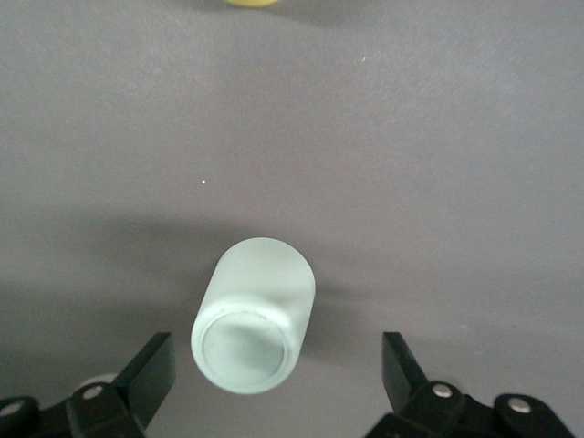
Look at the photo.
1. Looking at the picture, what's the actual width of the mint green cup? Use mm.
56 mm.
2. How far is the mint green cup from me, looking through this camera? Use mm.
162 mm.
